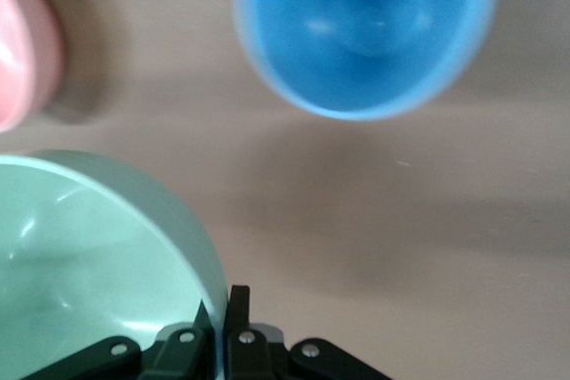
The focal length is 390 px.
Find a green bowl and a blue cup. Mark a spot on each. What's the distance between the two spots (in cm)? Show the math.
Green bowl: at (65, 251), depth ≈ 17.2 cm
Blue cup: at (361, 22), depth ≈ 22.3 cm
Offset in the image plane ≈ 19.2 cm
Depth offset = 22.3 - 17.2 = 5.1 cm
Distance = √(offset in the image plane² + depth offset²) = √(19.2² + 5.1²) = 19.9 cm
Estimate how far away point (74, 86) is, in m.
0.323
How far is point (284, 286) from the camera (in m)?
0.318
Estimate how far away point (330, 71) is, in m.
0.190
